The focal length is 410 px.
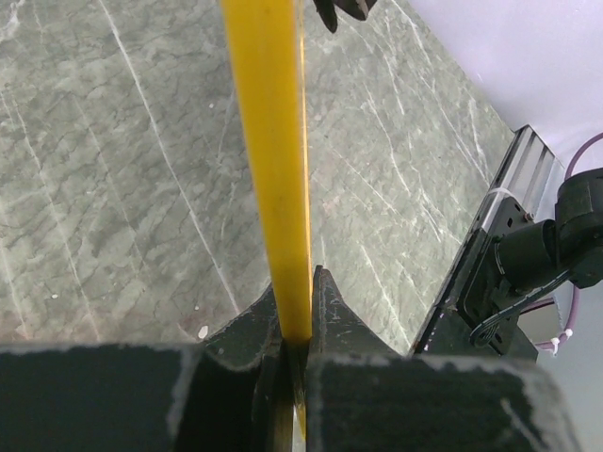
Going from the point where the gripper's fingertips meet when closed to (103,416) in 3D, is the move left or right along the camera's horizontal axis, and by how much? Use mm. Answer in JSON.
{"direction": "left", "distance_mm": 18}

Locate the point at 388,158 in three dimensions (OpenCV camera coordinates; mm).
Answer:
(89, -68, 408)

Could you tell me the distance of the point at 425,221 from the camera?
0.400 meters

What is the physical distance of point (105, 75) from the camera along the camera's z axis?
0.931 ft

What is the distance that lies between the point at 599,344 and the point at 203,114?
21.19 inches

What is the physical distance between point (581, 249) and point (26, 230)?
0.396 metres

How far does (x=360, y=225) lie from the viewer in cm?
35.4

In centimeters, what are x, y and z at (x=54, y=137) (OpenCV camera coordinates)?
(-14.8, -5.3, 25.2)

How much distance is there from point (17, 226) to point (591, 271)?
0.414 meters

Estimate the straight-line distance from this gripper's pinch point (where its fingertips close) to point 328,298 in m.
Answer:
0.042

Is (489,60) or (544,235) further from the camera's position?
(489,60)

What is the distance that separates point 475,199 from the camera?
0.461m

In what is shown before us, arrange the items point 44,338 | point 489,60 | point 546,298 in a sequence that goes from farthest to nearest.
1. point 489,60
2. point 546,298
3. point 44,338

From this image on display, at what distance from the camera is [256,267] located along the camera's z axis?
0.288m

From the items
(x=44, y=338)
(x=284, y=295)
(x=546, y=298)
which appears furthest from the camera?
(x=546, y=298)

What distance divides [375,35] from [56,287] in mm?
427

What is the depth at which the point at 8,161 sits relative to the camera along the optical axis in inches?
9.27

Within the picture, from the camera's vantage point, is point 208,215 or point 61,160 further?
point 208,215

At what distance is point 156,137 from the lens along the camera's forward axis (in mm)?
286

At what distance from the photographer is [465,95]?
0.543 meters

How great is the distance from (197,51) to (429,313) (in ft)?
0.972

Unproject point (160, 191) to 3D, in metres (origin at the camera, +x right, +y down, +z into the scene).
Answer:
(-0.092, -0.023, 0.273)

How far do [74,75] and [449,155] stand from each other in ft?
1.233

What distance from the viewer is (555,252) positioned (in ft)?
1.192

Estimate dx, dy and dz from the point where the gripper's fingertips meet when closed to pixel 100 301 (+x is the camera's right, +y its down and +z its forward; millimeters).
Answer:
(-114, 24, 82)

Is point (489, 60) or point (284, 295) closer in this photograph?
point (284, 295)

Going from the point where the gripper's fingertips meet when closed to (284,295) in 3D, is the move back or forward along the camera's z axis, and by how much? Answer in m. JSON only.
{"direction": "back", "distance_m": 0.074}
